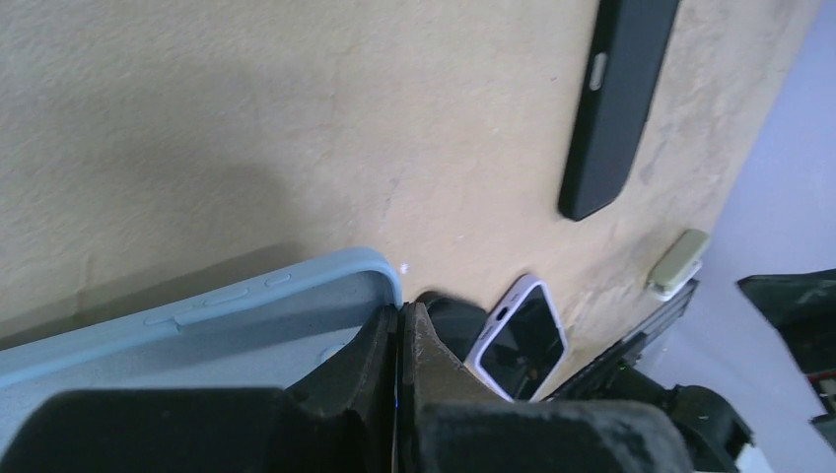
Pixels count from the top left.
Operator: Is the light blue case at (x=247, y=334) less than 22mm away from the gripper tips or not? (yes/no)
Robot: No
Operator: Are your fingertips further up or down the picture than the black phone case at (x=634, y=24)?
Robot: Down
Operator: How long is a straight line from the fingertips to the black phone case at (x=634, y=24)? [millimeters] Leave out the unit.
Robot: 203
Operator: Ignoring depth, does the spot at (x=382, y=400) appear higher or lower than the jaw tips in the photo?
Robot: Lower
